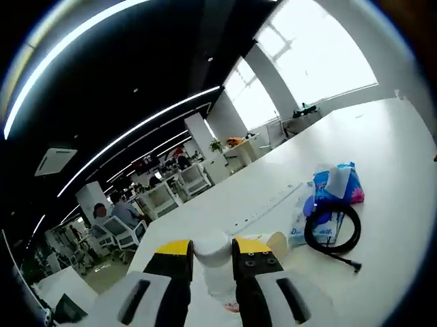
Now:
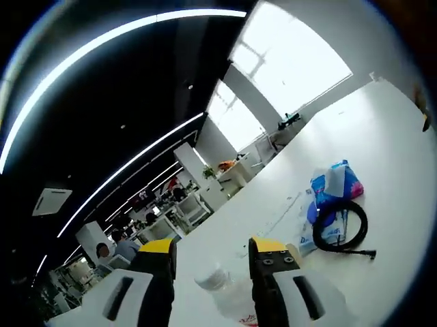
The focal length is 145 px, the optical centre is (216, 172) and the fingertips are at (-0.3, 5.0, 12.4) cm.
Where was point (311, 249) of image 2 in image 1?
[300, 243]
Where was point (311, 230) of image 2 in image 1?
[304, 224]
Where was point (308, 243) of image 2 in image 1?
[298, 236]
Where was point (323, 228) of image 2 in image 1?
[316, 225]
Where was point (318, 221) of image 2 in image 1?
[313, 217]
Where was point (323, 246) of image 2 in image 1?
[313, 244]
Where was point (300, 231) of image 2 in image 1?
[293, 222]
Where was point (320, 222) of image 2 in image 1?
[314, 218]
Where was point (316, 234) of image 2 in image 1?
[308, 229]
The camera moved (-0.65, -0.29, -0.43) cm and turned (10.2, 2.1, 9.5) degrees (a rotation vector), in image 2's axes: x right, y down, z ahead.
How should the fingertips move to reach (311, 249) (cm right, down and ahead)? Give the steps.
Same point in image 1: (300, 243)
Lens distortion: too large to triangulate
Depth by eye ≈ 21.4 cm
Right of the camera ≈ 19.1 cm
Down from the camera ≈ 15.5 cm
Offset = (right, down, depth) - fingertips = (19.1, 15.5, 21.4) - (-0.3, 5.0, 12.4) = (19.4, 10.5, 9.0) cm
Between the fingers? no
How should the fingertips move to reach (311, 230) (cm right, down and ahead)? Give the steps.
Same point in image 1: (304, 224)
Lens distortion: too large to triangulate
Depth by eye ≈ 25.1 cm
Right of the camera ≈ 21.0 cm
Down from the camera ≈ 12.8 cm
Offset = (right, down, depth) - fingertips = (21.0, 12.8, 25.1) - (-0.3, 5.0, 12.4) = (21.3, 7.8, 12.7) cm
Between the fingers? no
